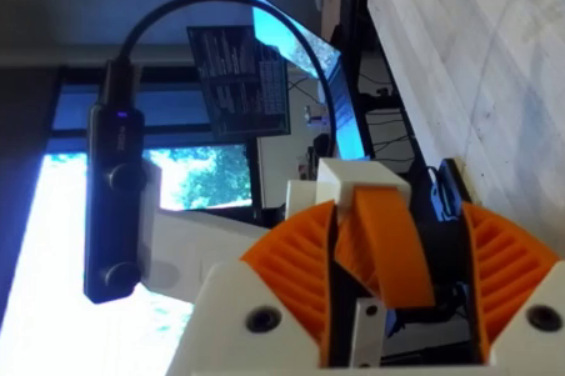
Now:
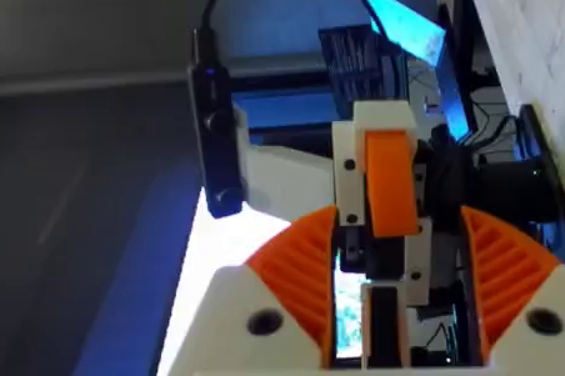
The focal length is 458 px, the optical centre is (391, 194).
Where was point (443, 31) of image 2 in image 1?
[337, 53]
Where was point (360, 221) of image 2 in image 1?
hidden
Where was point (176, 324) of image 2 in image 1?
out of view
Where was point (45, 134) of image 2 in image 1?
out of view
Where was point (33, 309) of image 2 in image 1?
out of view
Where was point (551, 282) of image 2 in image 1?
on the gripper
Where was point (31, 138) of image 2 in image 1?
out of view
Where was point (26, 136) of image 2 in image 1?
out of view
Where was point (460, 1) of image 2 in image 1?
[352, 20]
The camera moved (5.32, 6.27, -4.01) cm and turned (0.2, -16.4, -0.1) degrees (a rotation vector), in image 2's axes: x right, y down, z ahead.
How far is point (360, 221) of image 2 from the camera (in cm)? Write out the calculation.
In image 1: hidden, so can't triangulate
Estimated depth ≈ 30.8 cm
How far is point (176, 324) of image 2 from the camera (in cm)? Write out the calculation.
In image 1: out of view, so can't triangulate
Estimated depth ≈ 226.0 cm
